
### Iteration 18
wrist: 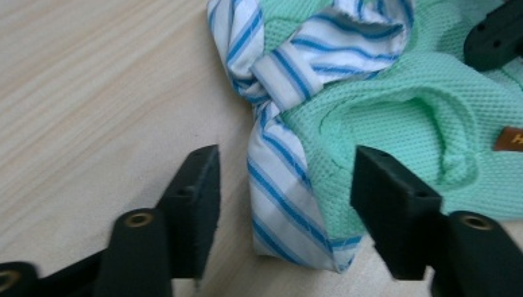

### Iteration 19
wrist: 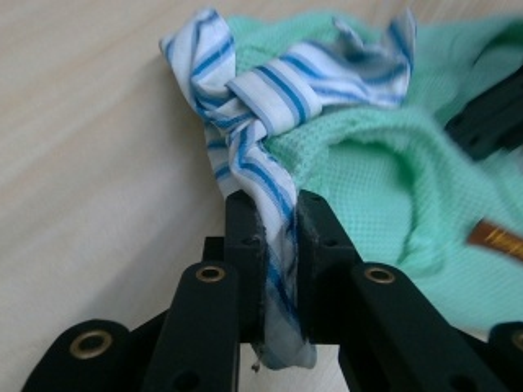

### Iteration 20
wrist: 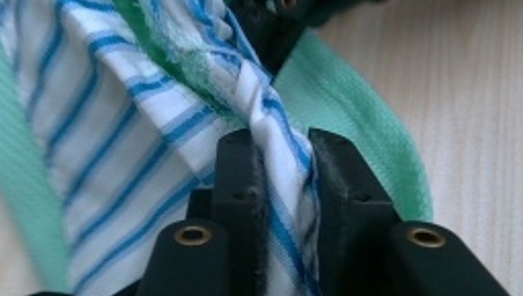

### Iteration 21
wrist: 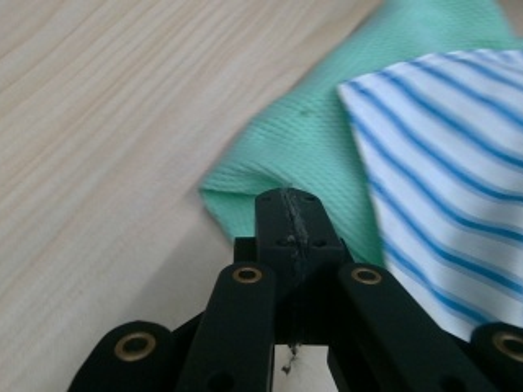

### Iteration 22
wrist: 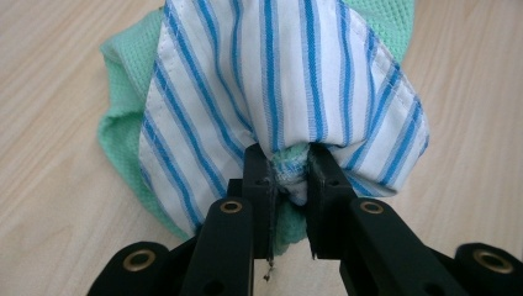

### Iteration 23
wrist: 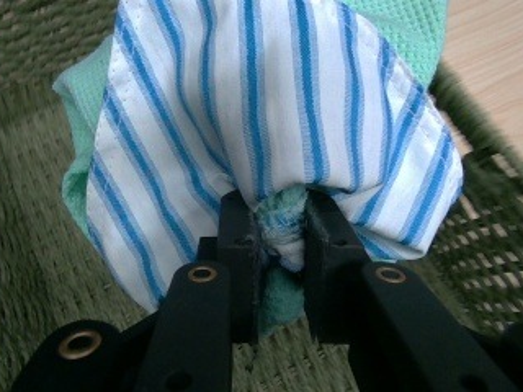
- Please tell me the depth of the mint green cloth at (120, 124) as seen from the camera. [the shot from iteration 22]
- 0.143 meters
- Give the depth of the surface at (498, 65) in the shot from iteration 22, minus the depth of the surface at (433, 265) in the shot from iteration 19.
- 0.073 meters
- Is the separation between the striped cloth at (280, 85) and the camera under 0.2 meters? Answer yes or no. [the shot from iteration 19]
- Yes
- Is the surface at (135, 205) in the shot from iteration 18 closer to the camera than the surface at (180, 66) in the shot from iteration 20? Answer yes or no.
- No
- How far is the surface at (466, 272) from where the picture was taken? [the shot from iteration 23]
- 0.230 meters
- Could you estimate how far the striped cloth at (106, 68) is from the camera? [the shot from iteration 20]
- 0.097 meters
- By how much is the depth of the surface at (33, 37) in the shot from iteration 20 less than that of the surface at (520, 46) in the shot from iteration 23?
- 0.223 meters
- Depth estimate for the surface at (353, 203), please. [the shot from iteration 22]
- 0.073 meters
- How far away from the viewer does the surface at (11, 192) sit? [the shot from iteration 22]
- 0.139 meters
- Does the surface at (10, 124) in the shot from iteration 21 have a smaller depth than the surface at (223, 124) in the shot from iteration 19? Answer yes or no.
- No
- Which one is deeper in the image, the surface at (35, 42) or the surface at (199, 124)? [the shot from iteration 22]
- The surface at (35, 42)
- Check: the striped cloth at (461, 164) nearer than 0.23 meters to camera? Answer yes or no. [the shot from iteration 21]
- Yes
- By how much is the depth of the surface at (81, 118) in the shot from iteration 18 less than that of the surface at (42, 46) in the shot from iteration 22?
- 0.033 meters
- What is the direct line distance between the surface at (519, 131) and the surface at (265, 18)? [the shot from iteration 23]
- 0.302 meters
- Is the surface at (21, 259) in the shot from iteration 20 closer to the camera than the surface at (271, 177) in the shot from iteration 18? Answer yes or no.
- No
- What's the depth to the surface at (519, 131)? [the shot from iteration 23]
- 0.301 meters
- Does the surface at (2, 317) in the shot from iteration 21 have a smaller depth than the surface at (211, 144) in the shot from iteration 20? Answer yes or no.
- No
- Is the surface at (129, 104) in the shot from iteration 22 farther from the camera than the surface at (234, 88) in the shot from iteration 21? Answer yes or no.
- No
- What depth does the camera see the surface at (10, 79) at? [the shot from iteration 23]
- 0.281 meters
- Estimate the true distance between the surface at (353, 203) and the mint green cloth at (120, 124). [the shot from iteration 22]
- 0.126 meters
